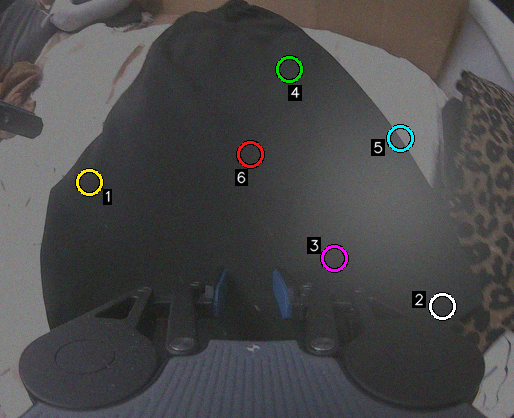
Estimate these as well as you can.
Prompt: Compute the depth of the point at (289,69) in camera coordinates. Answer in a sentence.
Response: Relative to the camera, the point at (289,69) sits at a depth of 23.2 cm.

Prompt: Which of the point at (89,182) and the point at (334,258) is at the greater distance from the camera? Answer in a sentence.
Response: Of the point at (89,182) and the point at (334,258), the one with the larger depth is the point at (89,182).

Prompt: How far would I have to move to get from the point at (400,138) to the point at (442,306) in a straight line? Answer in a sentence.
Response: A straight line from the point at (400,138) to the point at (442,306) would be 14.8 cm long.

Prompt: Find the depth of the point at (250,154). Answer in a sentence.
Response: In camera coordinates, the point at (250,154) has a depth of 19.0 cm.

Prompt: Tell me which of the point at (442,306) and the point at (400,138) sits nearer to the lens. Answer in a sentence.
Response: In the depth comparison of the point at (442,306) and the point at (400,138), the closer one is the point at (442,306).

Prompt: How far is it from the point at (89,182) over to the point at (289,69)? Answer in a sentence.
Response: A straight line from the point at (89,182) to the point at (289,69) would be 24.2 cm long.

